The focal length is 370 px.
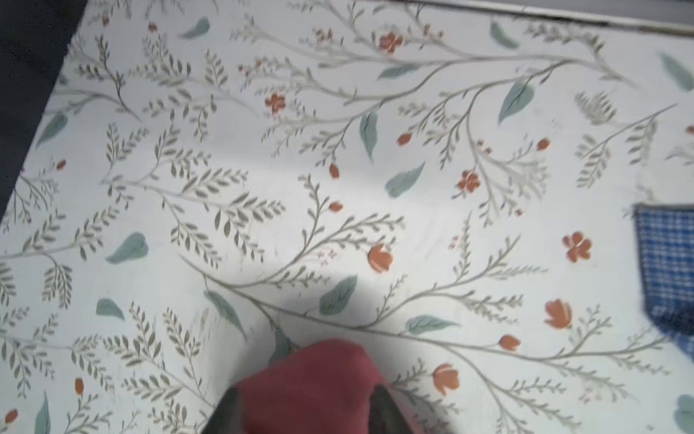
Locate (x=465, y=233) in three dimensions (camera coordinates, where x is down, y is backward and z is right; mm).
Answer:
(9, -241, 72)

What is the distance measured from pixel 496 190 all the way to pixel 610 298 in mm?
82

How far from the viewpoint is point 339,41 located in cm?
26.7

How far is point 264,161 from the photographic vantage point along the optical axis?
0.252 m

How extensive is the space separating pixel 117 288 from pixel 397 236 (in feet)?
0.633

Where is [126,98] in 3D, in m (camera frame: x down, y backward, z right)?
(-0.086, -0.263, -0.172)

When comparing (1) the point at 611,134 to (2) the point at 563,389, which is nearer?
(2) the point at 563,389

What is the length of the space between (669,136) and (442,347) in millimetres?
186

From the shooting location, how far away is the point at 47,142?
0.845ft

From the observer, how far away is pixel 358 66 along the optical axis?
26.3 cm

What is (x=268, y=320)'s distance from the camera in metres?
0.234

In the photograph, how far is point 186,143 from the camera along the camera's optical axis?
0.839ft

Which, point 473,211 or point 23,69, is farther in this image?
point 23,69

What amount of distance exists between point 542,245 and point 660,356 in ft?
0.253

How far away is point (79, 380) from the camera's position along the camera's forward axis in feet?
0.747

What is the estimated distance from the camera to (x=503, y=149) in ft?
0.820

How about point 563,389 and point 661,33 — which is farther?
point 661,33

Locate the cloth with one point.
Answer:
(308, 432)
